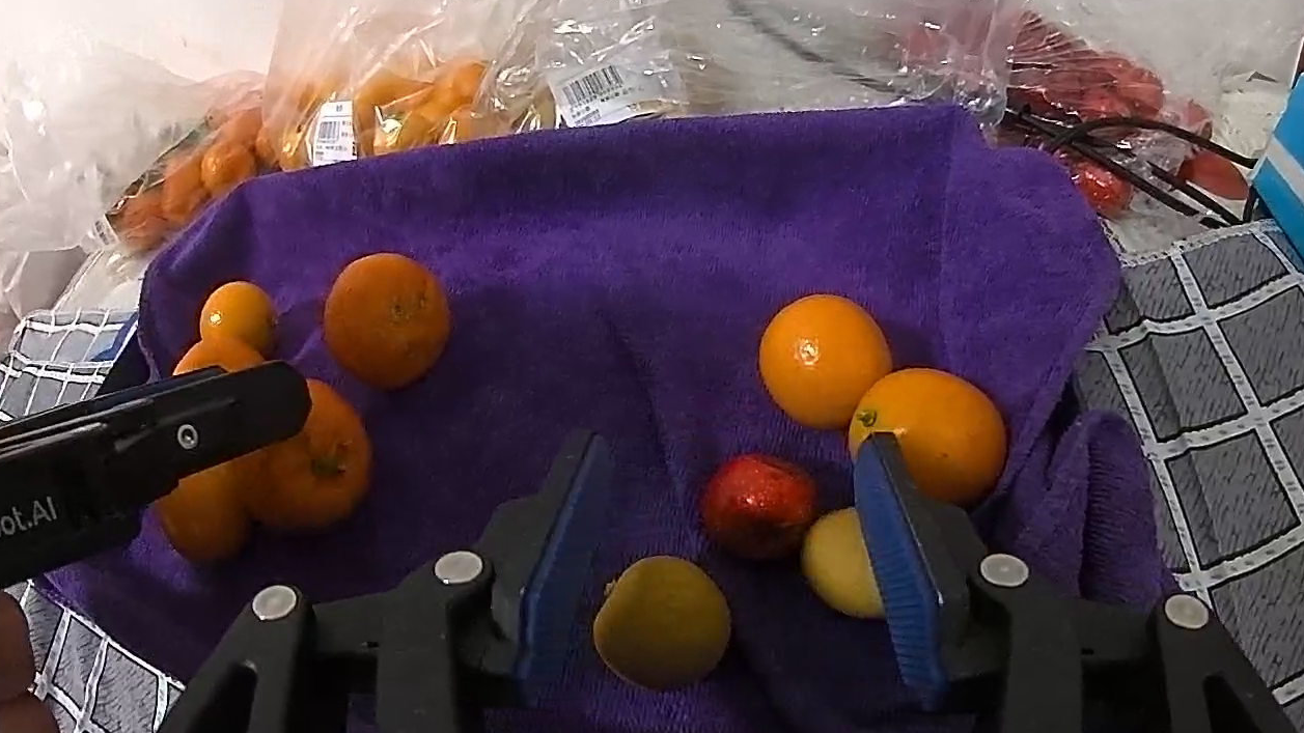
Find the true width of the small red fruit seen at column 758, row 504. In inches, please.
1.0 in
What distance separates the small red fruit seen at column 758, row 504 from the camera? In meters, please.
0.127 m
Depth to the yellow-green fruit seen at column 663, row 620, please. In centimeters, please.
10.8 cm
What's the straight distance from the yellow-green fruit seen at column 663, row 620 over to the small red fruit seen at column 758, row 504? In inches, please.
1.3 in
